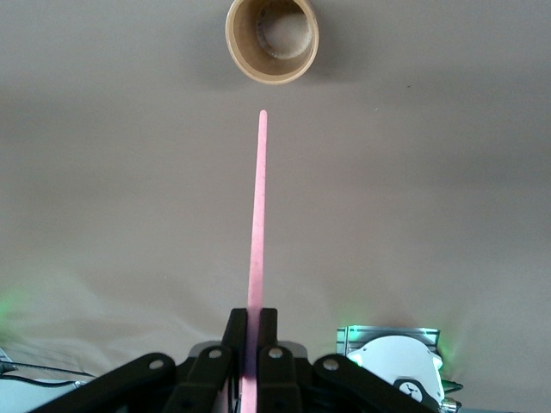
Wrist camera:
**Please compute the straight-line distance between the spot at (x=289, y=308) and the spot at (x=106, y=105).
[1] 84.2 cm [2] 151.4 cm [3] 46.8 cm [4] 26.0 cm**
3

**Order the spot at (x=106, y=105) and the spot at (x=238, y=260) by distance to the camera: which is closest?
[1] the spot at (x=106, y=105) [2] the spot at (x=238, y=260)**
1

**What's the range from the camera to the spot at (x=193, y=375)?
[1] 5.3 cm [2] 10.3 cm**
2

**Depth estimate for the spot at (x=226, y=347), please.
[1] 12.0 cm [2] 51.5 cm [3] 5.8 cm [4] 24.9 cm**
1

**Give me the range from the camera to the spot at (x=87, y=306).
[1] 132.5 cm [2] 70.7 cm**
2

**how far apart the spot at (x=226, y=347) and the spot at (x=238, y=260)
[1] 87.4 cm [2] 48.0 cm [3] 14.5 cm [4] 26.4 cm**
2

**I want to know how far the spot at (x=87, y=306) is from the spot at (x=193, y=375).
[1] 40.6 cm [2] 237.1 cm [3] 131.7 cm [4] 73.2 cm**
4

**Check the photo: how much farther is the spot at (x=289, y=308) than the spot at (x=300, y=124)?
[1] 19.1 cm [2] 39.7 cm**
1

